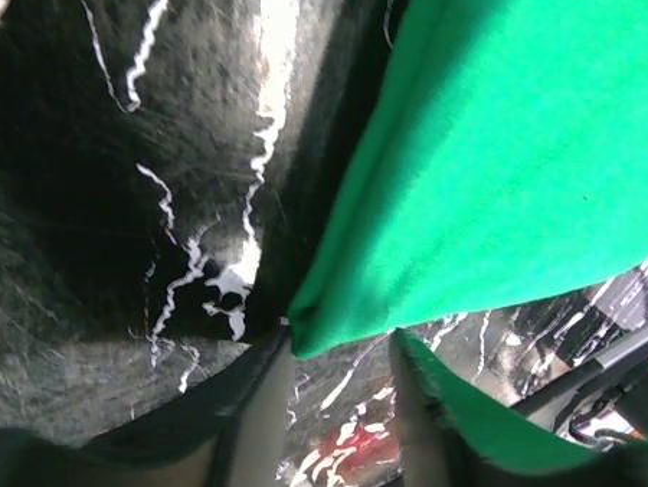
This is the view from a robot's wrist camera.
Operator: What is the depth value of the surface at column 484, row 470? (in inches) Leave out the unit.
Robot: 2.5
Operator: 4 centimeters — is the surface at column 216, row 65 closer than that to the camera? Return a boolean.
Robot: false
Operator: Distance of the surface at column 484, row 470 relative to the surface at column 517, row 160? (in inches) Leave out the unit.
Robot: 3.6
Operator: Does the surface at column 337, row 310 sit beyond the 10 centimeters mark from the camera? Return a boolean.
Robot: true
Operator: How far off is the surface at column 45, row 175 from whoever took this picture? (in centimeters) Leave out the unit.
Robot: 8.6
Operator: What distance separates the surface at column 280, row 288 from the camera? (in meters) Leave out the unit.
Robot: 0.137
